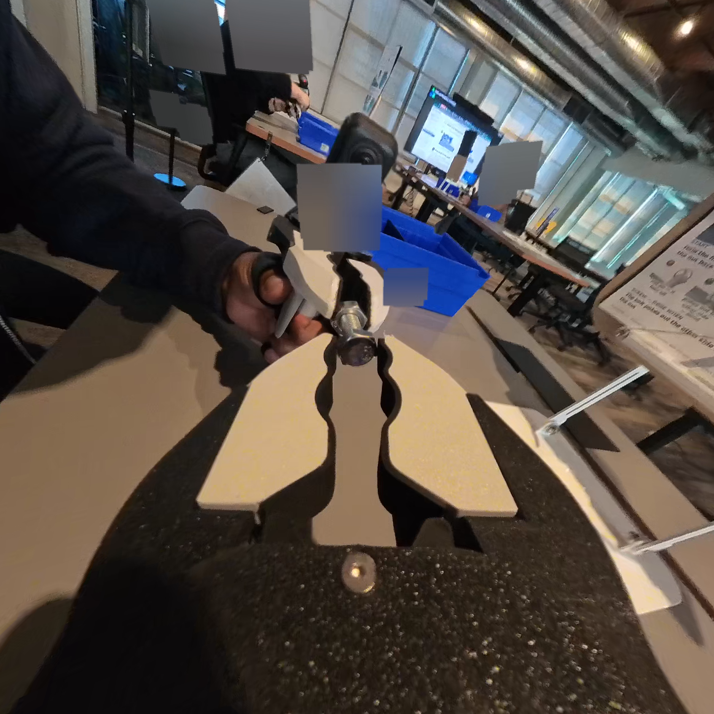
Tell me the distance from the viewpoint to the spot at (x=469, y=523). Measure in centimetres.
Approximately 6.2cm.
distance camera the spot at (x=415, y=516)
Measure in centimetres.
Approximately 7.1cm.
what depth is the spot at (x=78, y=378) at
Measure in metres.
Approximately 0.217m.
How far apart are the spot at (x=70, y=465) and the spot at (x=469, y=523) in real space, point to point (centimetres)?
Approximately 22.3cm.
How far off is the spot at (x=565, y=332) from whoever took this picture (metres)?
Approximately 3.591m.
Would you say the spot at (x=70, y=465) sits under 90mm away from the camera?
No.
